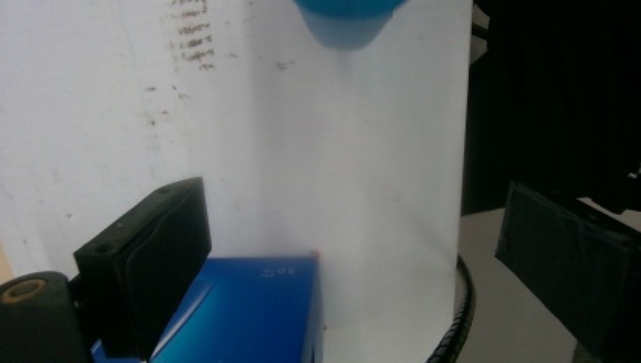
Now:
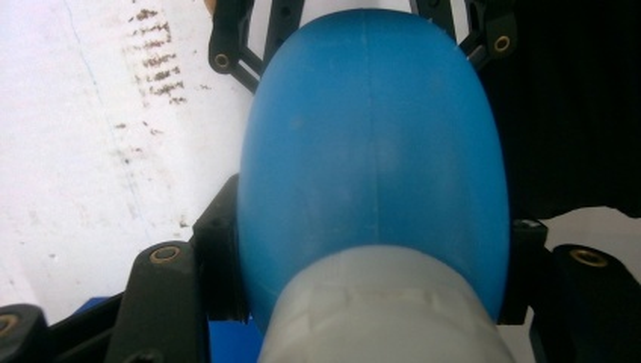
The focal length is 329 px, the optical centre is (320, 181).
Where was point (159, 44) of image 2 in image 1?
[195, 14]
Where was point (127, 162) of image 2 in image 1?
[153, 124]
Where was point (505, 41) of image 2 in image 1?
moved
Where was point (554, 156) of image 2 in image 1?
[541, 146]
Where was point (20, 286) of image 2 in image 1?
[32, 246]
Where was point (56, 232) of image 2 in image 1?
[76, 191]
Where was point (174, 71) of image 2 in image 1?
[206, 39]
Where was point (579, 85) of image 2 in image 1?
[565, 81]
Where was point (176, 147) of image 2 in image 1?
[201, 111]
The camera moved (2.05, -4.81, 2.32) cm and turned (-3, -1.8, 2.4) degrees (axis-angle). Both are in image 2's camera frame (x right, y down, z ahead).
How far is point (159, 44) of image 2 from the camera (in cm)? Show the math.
Same point in image 1: (195, 14)
Lens distortion: small
Corrected for the turn = (195, 14) rotated by (3, 1.8, -2.4) degrees = (196, -1)
Parallax in y = -1 - 44 = -45 px
Pixels from centre = -1 - 181 = -182 px
Depth = (focal length × move down - pixels from centre × move ahead) / parallax = (329 × (-4.81) - (-182) × 2.32) / (-45) = (-1582.49 - (-422.24)) / (-45) = -1160.25 / (-45) = 25.8 cm
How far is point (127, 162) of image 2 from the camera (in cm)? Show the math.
Same point in image 1: (153, 124)
Lens distortion: small
Corrected for the turn = (153, 124) rotated by (3, 1.8, -2.4) degrees = (162, 114)
Parallax in y = 114 - 162 = -48 px
Pixels from centre = 114 - 181 = -67 px
Depth = (focal length × move down - pixels from centre × move ahead) / parallax = (329 × (-4.81) - (-67) × 2.32) / (-48) = (-1582.49 - (-155.44)) / (-48) = -1427.05 / (-48) = 29.7 cm
